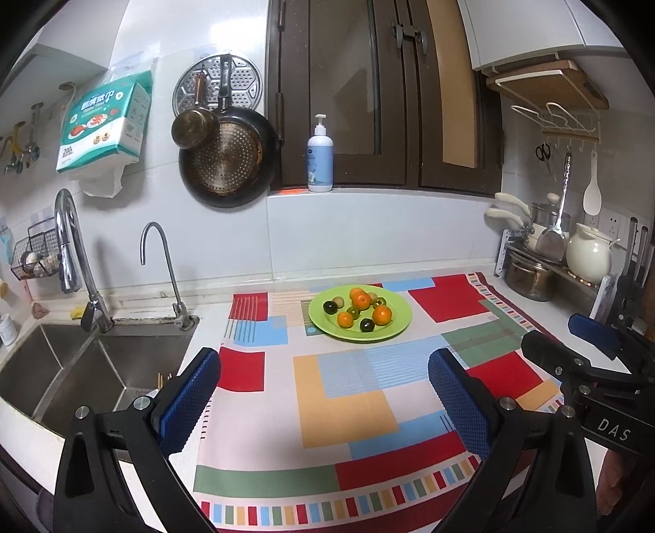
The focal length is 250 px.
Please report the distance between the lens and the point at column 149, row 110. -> 367 mm
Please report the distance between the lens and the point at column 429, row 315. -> 514 mm
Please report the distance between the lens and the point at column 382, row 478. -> 211 mm
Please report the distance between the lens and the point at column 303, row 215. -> 547 mm
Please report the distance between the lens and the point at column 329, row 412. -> 304 mm
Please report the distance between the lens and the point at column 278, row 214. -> 535 mm
